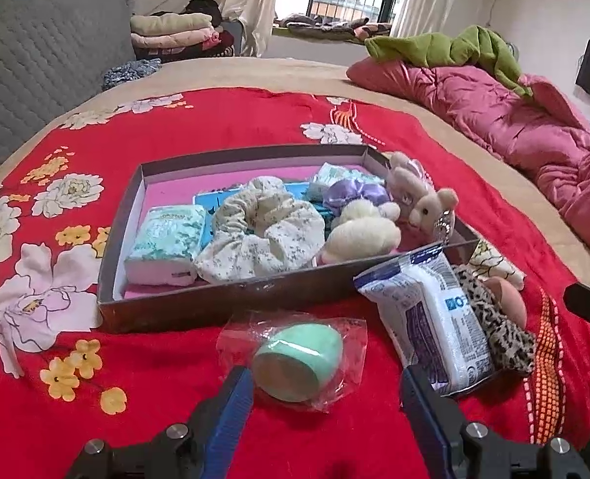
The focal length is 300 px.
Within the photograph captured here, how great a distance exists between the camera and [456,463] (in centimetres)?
5.2

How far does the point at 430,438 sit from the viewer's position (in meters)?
0.068

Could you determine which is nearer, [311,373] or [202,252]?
[311,373]

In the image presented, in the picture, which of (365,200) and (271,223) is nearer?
(271,223)

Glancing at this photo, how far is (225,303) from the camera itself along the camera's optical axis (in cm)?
18.1

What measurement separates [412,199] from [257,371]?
204 millimetres

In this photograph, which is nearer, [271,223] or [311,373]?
[311,373]

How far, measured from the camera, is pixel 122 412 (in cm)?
13.0

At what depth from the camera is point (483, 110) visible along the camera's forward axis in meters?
0.749

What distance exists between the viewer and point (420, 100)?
0.956 meters

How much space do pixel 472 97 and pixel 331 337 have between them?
988 mm

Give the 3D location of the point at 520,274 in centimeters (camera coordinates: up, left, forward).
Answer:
(-2.5, -21.5, 23.0)

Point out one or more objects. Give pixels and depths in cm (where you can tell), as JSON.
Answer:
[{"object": "tissue pack", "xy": [167, 244], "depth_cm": 20.3}, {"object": "cream scrunchie", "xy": [262, 235]}, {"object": "shallow brown box", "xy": [215, 299], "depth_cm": 17.7}, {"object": "clear bag", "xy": [298, 361]}]

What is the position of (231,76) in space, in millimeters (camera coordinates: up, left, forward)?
(600, 241, 967)

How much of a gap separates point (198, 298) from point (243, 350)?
4.5cm

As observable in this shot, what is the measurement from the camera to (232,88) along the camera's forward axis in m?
0.634

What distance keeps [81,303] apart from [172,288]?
0.254ft

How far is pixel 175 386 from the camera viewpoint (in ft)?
0.492
